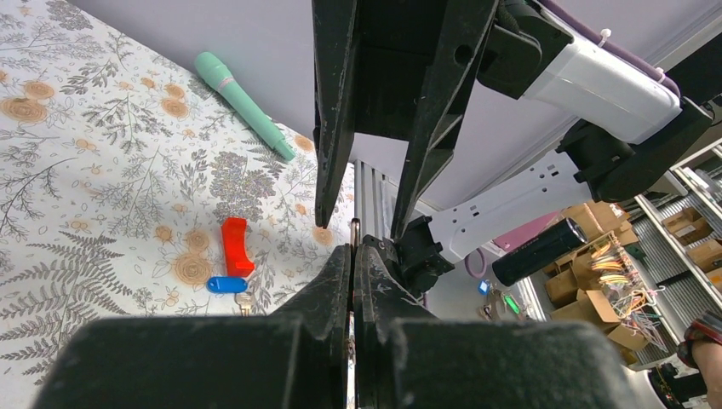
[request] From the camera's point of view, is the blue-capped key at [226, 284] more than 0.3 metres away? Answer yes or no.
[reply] Yes.
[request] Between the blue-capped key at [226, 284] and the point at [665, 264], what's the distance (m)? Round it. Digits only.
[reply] 4.19
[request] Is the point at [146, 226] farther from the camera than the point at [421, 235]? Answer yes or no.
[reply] No.
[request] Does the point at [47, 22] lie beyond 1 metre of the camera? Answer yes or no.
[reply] No.
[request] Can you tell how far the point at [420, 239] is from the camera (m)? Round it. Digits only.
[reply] 0.52
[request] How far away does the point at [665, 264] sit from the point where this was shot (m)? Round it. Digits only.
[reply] 3.36
